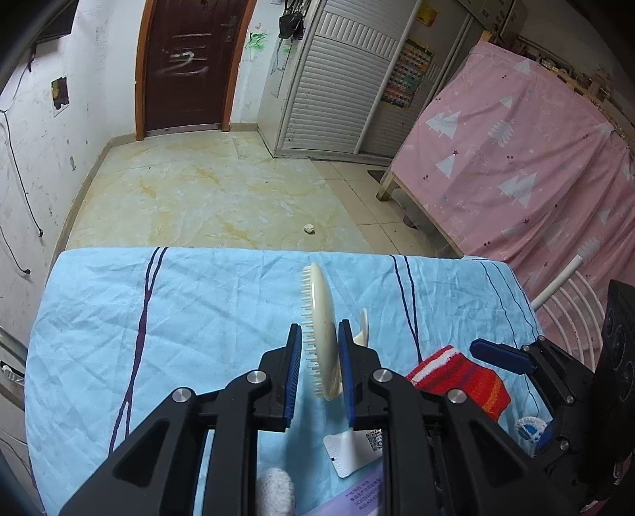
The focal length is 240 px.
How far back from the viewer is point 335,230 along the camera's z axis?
1.41 metres

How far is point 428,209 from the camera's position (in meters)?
1.39

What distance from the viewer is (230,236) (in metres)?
1.17

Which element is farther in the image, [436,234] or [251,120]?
[251,120]

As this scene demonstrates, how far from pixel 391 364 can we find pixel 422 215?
159.3 cm

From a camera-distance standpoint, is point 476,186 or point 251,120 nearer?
point 476,186

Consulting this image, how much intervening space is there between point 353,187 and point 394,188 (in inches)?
12.38

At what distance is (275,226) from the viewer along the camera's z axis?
4.262 feet

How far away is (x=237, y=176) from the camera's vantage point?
1.49m

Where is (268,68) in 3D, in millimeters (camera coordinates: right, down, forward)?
(-435, -1747, 1529)

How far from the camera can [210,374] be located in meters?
0.12

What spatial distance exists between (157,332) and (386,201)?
6.163 feet

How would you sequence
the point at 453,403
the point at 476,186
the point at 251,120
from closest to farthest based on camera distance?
the point at 453,403 < the point at 476,186 < the point at 251,120

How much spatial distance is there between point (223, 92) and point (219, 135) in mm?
416

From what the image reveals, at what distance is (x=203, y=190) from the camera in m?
1.32

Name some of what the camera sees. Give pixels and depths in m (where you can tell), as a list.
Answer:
- light-blue cloth (158, 318): 0.131 m
- cream round bristle brush (322, 318): 0.110 m
- white wire chair (571, 310)
- white QR-code tag (357, 445): 0.115 m
- hat (460, 377): 0.127 m

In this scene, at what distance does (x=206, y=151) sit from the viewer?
1593 millimetres

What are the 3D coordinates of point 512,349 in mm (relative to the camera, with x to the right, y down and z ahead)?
(151, 61, 137)
